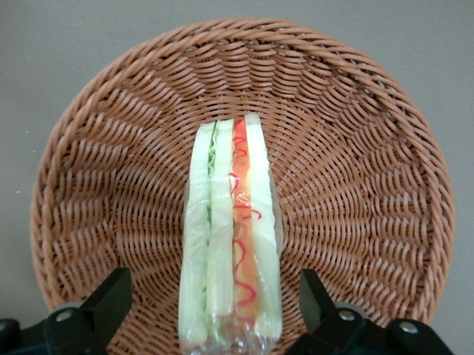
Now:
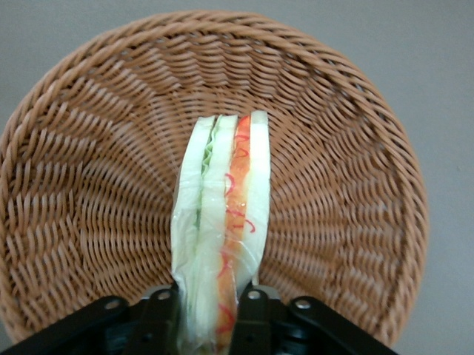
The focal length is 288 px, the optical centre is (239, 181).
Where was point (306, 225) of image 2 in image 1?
[332, 219]
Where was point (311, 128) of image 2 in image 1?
[333, 125]
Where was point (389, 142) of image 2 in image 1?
[413, 135]
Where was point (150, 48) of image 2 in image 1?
[179, 57]
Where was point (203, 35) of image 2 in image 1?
[229, 42]
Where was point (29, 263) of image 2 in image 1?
[73, 266]
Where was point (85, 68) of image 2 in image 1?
[120, 80]
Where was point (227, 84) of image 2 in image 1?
[250, 87]
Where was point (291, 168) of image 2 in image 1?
[315, 164]
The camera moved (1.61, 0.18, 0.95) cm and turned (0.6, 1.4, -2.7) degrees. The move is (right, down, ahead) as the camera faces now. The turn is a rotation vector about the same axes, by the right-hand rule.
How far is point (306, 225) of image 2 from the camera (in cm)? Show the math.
In image 1: (332, 219)
Lens distortion: small
Without the rotation = (332, 219) rotated by (-0.6, -1.4, 2.7) degrees = (322, 226)
Disparity in x = 322 - 306 = 16 px
Pixels from centre = 322 - 239 = 83 px
Depth = (focal length * move right - pixels from centre * move ahead) / disparity = (288 * 1.61 - 83 * 0.95) / 16 = (463.68 - 78.85) / 16 = 384.83 / 16 = 24.1 cm
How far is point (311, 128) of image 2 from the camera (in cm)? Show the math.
In image 1: (333, 125)
Lens distortion: small
Without the rotation = (333, 125) rotated by (-0.6, -1.4, 2.7) degrees = (328, 133)
Disparity in x = 328 - 311 = 17 px
Pixels from centre = 328 - 239 = 89 px
Depth = (focal length * move right - pixels from centre * move ahead) / disparity = (288 * 1.61 - 89 * 0.95) / 17 = (463.68 - 84.55) / 17 = 379.13 / 17 = 22.3 cm
